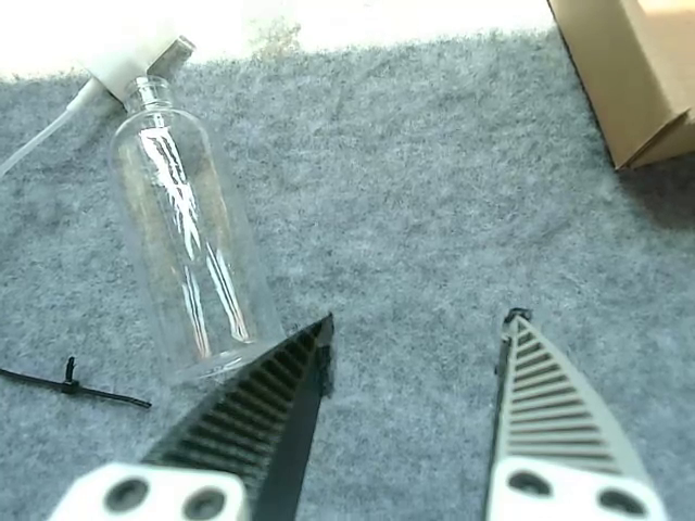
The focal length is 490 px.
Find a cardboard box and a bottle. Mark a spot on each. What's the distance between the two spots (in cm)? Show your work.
Cardboard box: at (631, 46), depth: about 14.6 cm
Bottle: at (189, 238), depth: about 19.1 cm
Difference in the image plane: about 15.6 cm
Depth difference = 19.1 - 14.6 = 4.5 cm
Straight-line distance = sqrt(difference in the image plane^2 + depth difference^2) = sqrt(15.6^2 + 4.5^2) = 16.2 cm
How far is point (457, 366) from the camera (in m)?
0.173
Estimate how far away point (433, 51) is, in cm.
19.6
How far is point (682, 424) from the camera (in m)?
0.160
